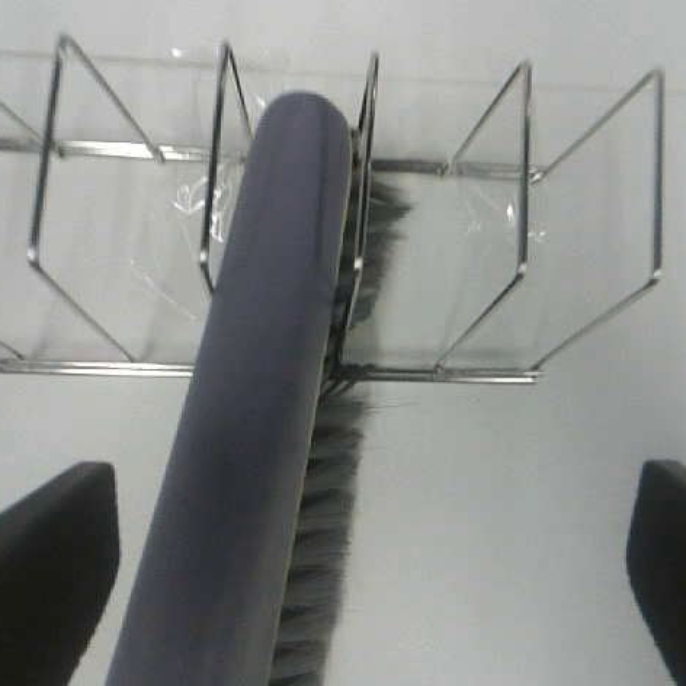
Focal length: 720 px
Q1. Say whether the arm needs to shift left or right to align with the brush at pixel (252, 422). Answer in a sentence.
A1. The brush at pixel (252, 422) lies to the gripper's left.

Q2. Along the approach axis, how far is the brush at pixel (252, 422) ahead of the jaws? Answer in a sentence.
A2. In the gripper's forward direction, the gap from the tips to the brush at pixel (252, 422) measures 4.2cm.

